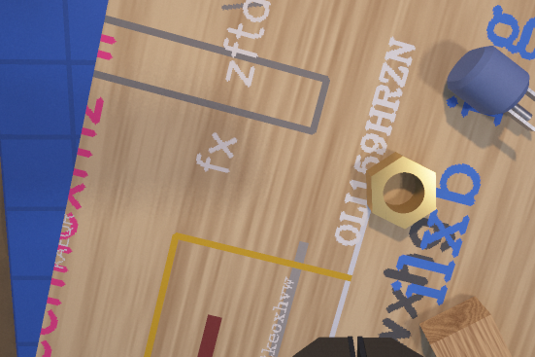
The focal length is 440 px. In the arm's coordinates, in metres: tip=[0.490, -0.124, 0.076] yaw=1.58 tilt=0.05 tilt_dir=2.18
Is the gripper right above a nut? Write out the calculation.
Nut: at (415, 203)
Where the gripper would land: (321, 204)
Error right in the image ~ 0.047 m
Error up in the image ~ 0.003 m
Image right, in the arm's axes = (cos(yaw), sin(yaw)) = (cos(1.58), sin(1.58)) = (-0.009, 1.000)
Image up, in the arm's axes = (-sin(yaw), cos(yaw)) = (-1.000, -0.009)
Move = error right * image right + error up * image up = 0.047 * (-0.009, 1.000) + 0.003 * (-1.000, -0.009) = (-0.003, 0.047) m
New position = tip + move = (0.490, -0.124) + (-0.003, 0.047) = (0.487, -0.077) m
Distance to move = sqrt((-0.003)**2 + 0.047**2) = 0.047 m
Lined up (within 0.02 m)? 0.047 >= 0.02, so no
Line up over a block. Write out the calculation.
Block: at (471, 345)
Where the gripper would land: (321, 204)
Error right in the image ~ 0.076 m
Error up in the image ~ -0.070 m
Image right, in the arm's axes = (cos(yaw), sin(yaw)) = (cos(1.58), sin(1.58)) = (-0.009, 1.000)
Image up, in the arm's axes = (-sin(yaw), cos(yaw)) = (-1.000, -0.009)
Move = error right * image right + error up * image up = 0.076 * (-0.009, 1.000) + (-0.070) * (-1.000, -0.009) = (0.069, 0.077) m
New position = tip + move = (0.490, -0.124) + (0.069, 0.077) = (0.559, -0.047) m
Distance to move = sqrt(0.069**2 + 0.077**2) = 0.103 m
Lined up before moving (within 0.02 m)? 0.103 >= 0.02, so no
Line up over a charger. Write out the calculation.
Charger: at (493, 85)
Where the gripper would land: (321, 204)
Error right in the image ~ 0.074 m
Error up in the image ~ 0.062 m
Image right, in the arm's axes = (cos(yaw), sin(yaw)) = (cos(1.58), sin(1.58)) = (-0.009, 1.000)
Image up, in the arm's axes = (-sin(yaw), cos(yaw)) = (-1.000, -0.009)
Move = error right * image right + error up * image up = 0.074 * (-0.009, 1.000) + 0.062 * (-1.000, -0.009) = (-0.063, 0.073) m
New position = tip + move = (0.490, -0.124) + (-0.063, 0.073) = (0.427, -0.051) m
Distance to move = sqrt((-0.063)**2 + 0.073**2) = 0.096 m
Lined up before moving (within 0.02 m)? 0.096 >= 0.02, so no
